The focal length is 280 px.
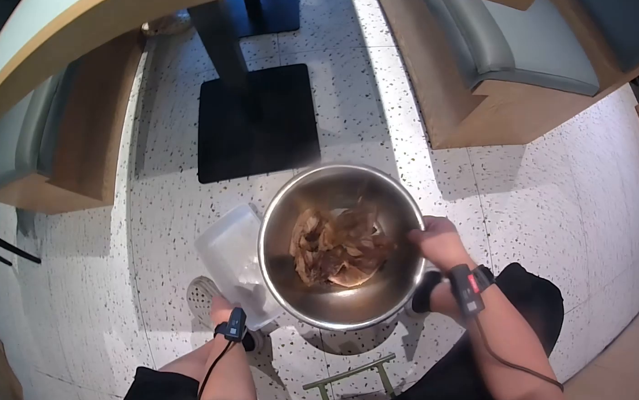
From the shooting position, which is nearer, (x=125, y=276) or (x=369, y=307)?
(x=369, y=307)

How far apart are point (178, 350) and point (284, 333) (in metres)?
0.365

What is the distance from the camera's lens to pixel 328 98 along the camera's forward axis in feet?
2.882

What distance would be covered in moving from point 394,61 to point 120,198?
43.32 inches

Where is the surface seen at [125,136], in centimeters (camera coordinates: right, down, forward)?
(-73.9, -24.7, 85.4)

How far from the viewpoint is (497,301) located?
0.997 ft

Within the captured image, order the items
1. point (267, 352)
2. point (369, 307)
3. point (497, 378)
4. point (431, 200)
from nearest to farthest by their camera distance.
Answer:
point (497, 378)
point (369, 307)
point (267, 352)
point (431, 200)

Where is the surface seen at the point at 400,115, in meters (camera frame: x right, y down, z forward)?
(0.265, -0.281, 0.870)

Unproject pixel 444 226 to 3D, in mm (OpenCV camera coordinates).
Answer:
(201, 41, 418)

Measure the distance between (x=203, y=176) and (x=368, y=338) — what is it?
2.305 feet

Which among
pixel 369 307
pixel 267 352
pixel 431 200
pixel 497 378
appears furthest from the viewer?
pixel 431 200

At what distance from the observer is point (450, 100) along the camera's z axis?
2.322ft

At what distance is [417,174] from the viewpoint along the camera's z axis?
0.829 meters

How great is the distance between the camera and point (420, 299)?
727mm

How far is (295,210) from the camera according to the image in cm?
56.4

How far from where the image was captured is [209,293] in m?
0.711

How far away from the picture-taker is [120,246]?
0.772m

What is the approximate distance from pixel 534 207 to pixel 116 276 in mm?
1524

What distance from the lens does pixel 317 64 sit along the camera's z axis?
90.4 cm

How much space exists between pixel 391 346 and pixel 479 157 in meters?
0.687

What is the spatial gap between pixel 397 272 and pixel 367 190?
0.182 m

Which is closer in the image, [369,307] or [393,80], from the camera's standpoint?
[369,307]
